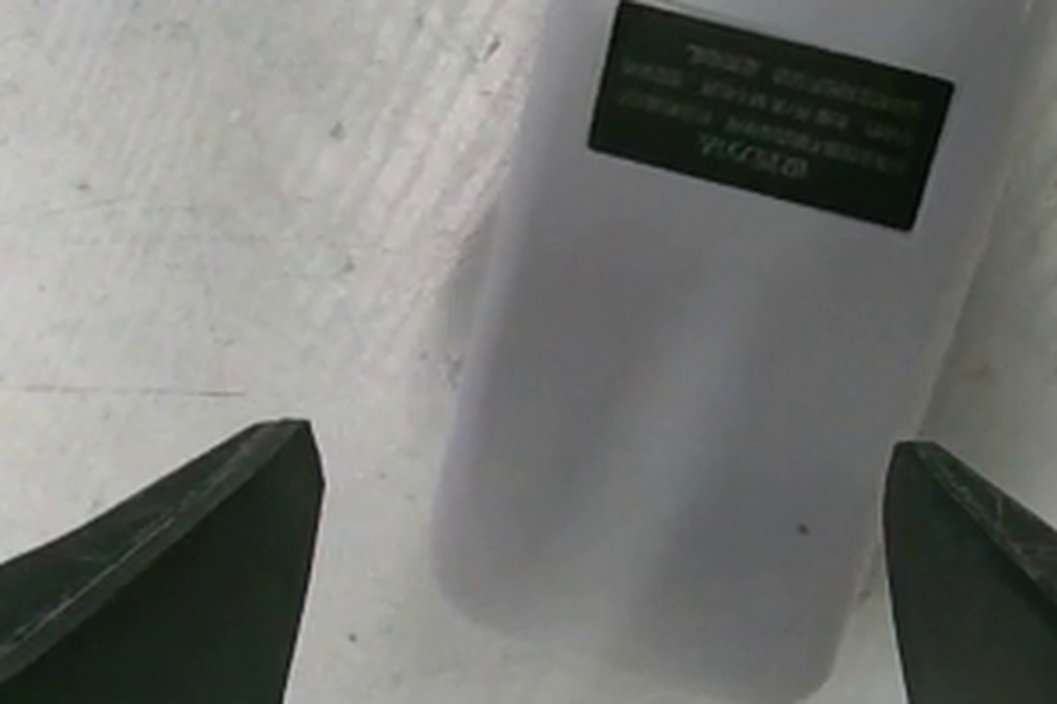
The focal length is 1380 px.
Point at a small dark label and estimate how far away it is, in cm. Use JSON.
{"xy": [705, 99], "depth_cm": 15.0}
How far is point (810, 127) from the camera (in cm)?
14.9
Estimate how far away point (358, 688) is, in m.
0.200
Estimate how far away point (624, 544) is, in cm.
16.8
